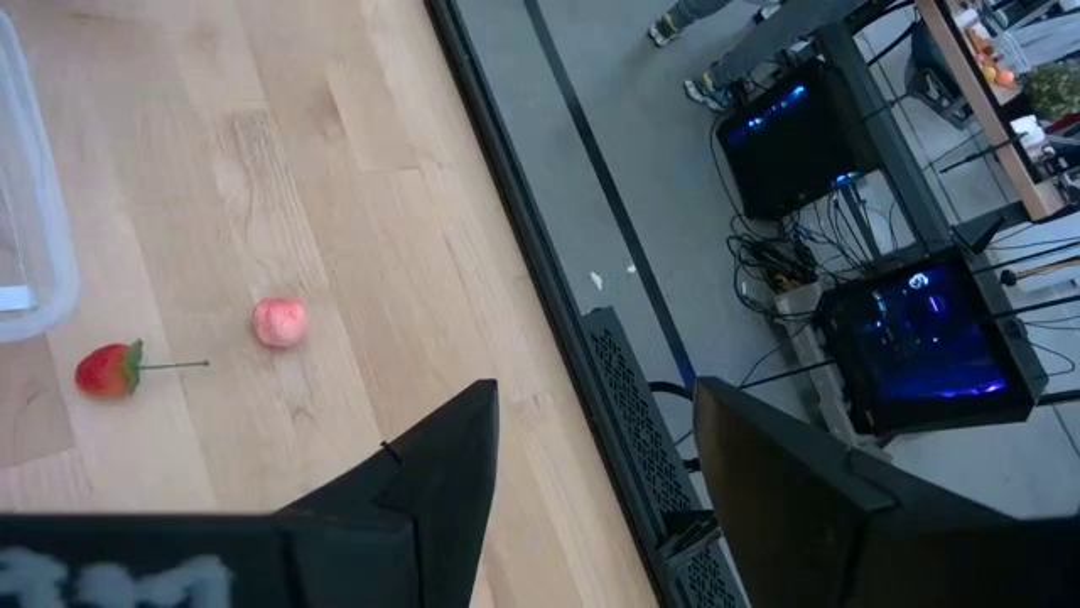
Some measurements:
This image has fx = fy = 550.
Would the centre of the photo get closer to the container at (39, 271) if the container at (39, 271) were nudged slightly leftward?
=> No
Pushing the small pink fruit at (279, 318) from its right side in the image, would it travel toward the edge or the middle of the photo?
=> The edge
